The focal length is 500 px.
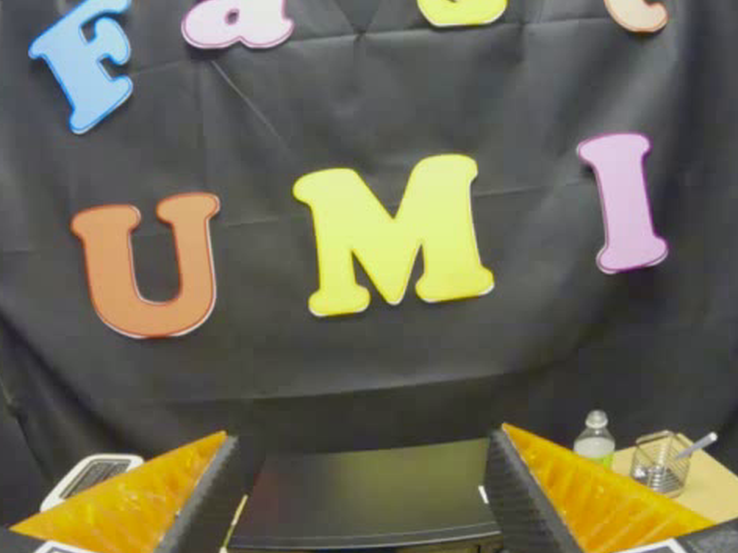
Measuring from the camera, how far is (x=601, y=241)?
0.94 metres

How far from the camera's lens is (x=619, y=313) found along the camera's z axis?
957 mm

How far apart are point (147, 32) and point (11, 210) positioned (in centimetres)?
55.1

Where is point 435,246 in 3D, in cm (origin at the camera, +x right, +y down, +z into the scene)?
(12.7, -6.6, 96.2)

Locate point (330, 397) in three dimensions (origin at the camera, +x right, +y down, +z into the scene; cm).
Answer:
(-7.4, 27.2, 95.8)

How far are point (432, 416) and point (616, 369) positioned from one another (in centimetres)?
40.9

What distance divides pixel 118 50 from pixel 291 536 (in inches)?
43.61

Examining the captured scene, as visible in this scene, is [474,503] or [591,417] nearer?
[474,503]

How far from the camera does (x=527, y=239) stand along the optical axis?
95.7 cm

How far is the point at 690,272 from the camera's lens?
946 millimetres

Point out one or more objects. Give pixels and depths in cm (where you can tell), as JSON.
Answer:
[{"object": "toaster oven", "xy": [377, 533], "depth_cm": 47.2}, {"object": "small clear bottle", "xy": [594, 436]}, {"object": "glass cup", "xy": [660, 461]}]

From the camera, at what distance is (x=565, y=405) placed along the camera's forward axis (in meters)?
0.97

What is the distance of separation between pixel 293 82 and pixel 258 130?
0.434ft

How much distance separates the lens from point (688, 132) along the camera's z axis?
2.980 feet

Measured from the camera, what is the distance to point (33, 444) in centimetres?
95.1

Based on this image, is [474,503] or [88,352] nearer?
[474,503]

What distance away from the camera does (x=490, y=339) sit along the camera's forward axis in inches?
37.74
